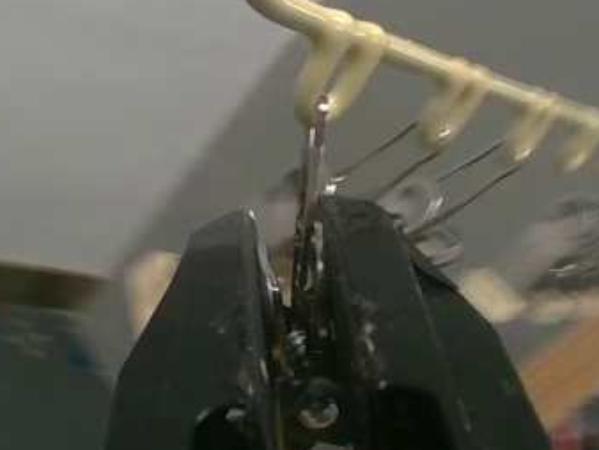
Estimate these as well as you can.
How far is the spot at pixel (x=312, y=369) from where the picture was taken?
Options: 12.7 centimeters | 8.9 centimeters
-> 8.9 centimeters
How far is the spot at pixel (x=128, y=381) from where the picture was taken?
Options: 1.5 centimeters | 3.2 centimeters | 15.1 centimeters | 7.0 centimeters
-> 7.0 centimeters
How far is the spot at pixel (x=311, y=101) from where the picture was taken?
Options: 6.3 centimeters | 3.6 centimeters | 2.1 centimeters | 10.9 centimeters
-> 10.9 centimeters
